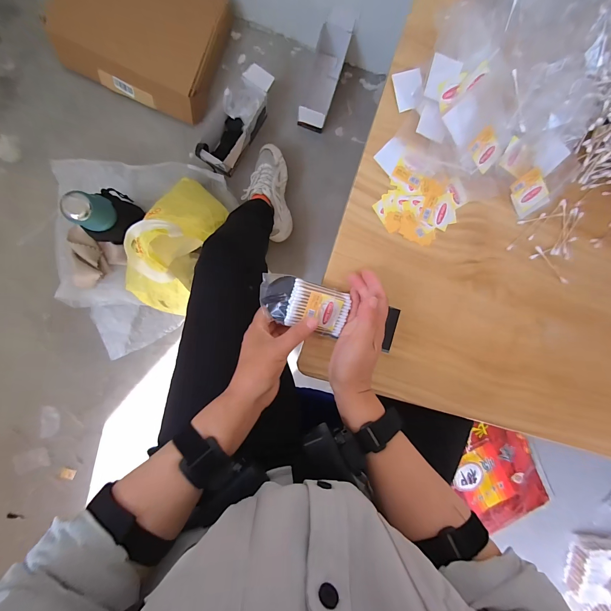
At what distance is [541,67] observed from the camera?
336 millimetres

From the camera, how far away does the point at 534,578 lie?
220 millimetres

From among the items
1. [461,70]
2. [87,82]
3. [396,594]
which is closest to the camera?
[396,594]

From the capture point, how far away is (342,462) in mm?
273

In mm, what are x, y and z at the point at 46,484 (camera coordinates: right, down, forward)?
(-782, 540, 856)

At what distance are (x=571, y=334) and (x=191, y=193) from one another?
2.556 feet

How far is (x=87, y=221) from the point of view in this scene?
58.8 cm

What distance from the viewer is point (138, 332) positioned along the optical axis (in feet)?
2.732

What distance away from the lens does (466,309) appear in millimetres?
391

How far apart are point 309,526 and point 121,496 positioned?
0.553 feet

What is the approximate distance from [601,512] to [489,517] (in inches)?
18.13

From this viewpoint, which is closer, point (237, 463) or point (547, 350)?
point (237, 463)

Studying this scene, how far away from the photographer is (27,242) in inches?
31.92

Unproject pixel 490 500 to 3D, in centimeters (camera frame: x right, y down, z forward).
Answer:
(67.2, 70.9, 103.3)

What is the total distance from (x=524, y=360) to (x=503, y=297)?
0.099 m

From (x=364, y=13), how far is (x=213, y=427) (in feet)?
3.521

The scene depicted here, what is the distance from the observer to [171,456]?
260 mm

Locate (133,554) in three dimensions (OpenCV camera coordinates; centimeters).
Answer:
(-13.8, 20.0, 22.8)

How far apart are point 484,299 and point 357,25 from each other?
2.886 feet

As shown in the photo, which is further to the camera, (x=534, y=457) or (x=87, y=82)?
(x=534, y=457)

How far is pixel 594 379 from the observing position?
1.388 ft

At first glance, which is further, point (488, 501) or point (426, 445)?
point (488, 501)

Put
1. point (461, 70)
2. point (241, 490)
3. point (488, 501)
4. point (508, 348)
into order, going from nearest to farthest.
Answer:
point (241, 490) → point (461, 70) → point (508, 348) → point (488, 501)
